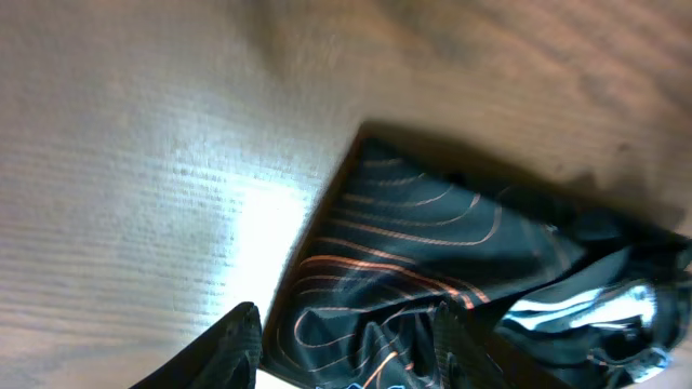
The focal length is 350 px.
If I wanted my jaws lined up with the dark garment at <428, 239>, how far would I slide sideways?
Roughly 0.036 m to the right for the dark garment at <428, 239>.
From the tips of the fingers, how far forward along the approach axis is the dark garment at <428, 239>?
The dark garment at <428, 239>: 0.062 m.
